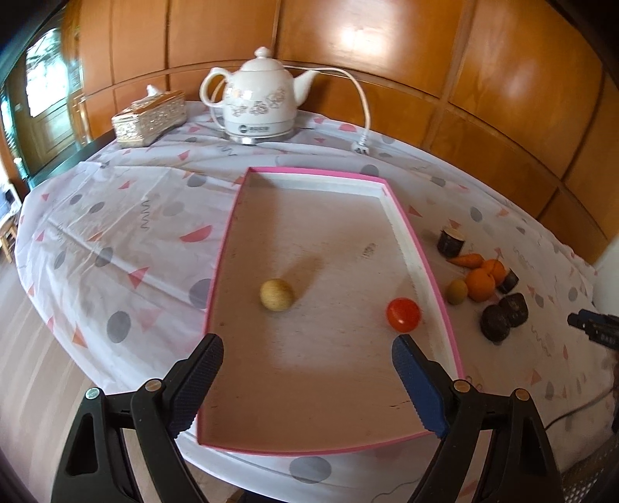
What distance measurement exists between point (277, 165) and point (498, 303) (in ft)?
1.219

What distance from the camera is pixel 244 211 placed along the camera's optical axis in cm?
26.3

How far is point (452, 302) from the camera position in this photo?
0.734ft

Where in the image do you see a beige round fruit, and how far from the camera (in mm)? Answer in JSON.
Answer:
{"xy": [276, 295], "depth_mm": 179}

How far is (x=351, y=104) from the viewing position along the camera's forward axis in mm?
428

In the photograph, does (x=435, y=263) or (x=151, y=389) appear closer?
(x=151, y=389)

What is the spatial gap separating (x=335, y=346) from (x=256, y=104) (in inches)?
15.89

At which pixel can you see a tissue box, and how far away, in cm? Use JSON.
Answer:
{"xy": [149, 118], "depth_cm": 36.4}

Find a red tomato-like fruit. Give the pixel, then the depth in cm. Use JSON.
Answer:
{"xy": [403, 314], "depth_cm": 18.3}

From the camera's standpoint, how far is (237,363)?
163 mm

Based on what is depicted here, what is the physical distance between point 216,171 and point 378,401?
359 mm

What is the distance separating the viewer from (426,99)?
0.362 metres

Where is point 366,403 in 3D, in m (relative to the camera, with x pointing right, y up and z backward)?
(0.044, -0.100, -0.154)

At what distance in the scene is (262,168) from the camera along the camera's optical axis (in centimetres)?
28.7

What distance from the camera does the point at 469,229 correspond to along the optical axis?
1.097 feet

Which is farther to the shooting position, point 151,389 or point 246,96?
point 246,96

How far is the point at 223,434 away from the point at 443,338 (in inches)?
7.36

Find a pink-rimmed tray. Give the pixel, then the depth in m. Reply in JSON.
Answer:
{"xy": [403, 222], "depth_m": 0.254}

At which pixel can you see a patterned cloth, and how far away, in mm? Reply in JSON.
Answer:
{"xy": [116, 232], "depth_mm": 230}

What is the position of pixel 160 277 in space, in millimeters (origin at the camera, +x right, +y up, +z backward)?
(-143, -7, -201)

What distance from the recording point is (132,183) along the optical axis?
300 mm

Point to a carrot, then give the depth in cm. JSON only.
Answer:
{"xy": [466, 260], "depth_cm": 26.4}

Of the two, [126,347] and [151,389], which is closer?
[151,389]
